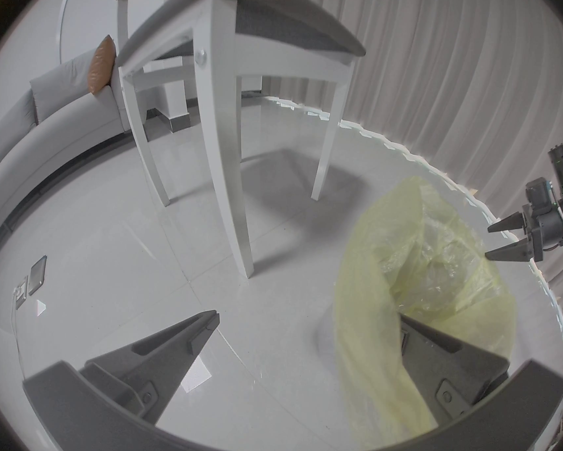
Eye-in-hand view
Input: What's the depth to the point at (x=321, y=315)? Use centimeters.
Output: 32.1
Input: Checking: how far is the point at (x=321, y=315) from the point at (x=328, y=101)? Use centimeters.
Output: 169.4
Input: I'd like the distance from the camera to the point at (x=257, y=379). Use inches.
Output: 9.3
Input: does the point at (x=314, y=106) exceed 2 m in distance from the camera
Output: No
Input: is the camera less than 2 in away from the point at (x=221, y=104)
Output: No
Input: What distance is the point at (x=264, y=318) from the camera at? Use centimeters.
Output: 31.1
